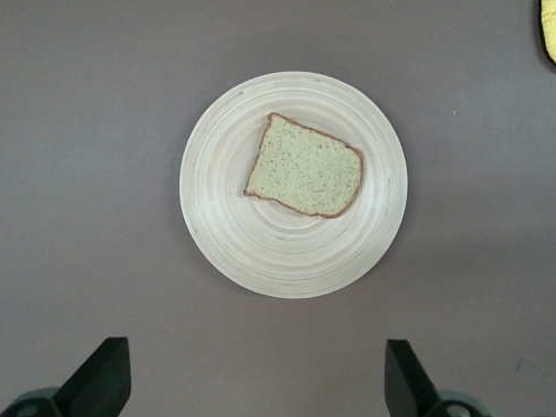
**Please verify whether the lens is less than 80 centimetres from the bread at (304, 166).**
Yes.

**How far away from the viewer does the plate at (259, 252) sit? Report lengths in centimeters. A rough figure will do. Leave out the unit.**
60

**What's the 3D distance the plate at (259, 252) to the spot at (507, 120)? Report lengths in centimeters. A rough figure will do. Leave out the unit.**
39

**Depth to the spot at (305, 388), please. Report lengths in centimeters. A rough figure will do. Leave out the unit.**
64

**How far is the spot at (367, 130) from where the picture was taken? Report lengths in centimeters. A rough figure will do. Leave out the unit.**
57

